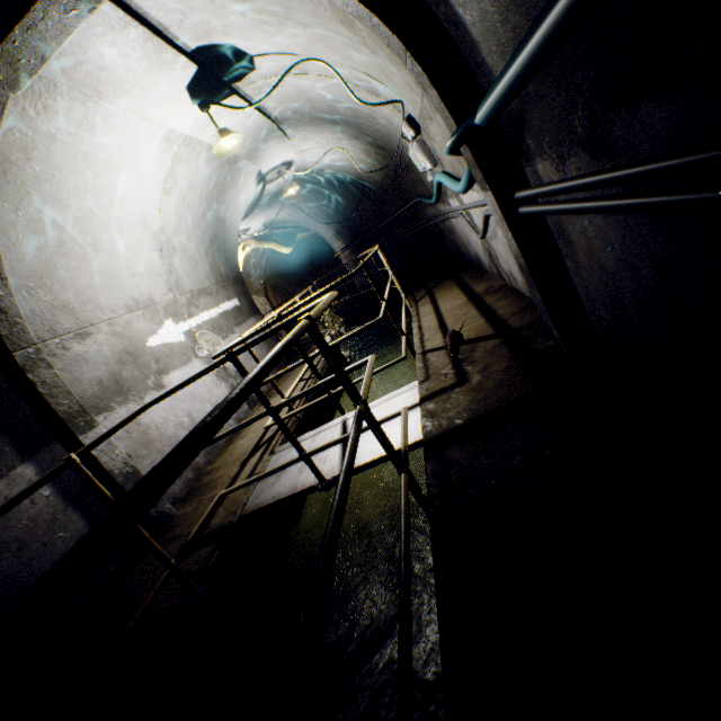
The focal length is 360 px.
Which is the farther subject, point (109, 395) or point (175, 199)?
point (175, 199)

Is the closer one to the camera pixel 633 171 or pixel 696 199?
pixel 696 199

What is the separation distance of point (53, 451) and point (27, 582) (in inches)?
42.8

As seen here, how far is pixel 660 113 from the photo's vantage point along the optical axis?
1.05 m

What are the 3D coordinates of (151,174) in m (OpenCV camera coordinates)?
(-2.79, -2.49, 4.81)

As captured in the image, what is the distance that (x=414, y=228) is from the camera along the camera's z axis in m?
9.05

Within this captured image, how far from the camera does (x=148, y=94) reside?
3.63 meters

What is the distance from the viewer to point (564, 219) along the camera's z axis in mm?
2047

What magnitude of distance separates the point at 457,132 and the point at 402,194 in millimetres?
6796

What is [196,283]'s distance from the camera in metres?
6.39

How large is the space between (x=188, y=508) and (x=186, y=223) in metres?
4.55

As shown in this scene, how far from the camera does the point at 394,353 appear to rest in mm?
8250

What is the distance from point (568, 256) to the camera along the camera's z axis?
2.29m

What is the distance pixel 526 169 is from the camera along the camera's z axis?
2.19 metres

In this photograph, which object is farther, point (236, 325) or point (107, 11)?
point (236, 325)

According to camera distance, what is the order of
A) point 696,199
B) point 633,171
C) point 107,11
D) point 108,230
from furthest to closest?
point 108,230 → point 107,11 → point 633,171 → point 696,199

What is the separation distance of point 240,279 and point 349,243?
16.2ft

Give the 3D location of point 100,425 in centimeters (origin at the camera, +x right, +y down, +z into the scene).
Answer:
(-264, 66, 367)

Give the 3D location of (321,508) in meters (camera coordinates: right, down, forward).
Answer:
(-0.46, 1.74, 4.23)

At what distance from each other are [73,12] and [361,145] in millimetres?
5878

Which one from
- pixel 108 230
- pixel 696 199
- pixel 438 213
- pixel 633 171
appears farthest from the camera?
pixel 438 213

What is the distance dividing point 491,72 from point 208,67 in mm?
3555

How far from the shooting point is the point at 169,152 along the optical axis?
4871 millimetres
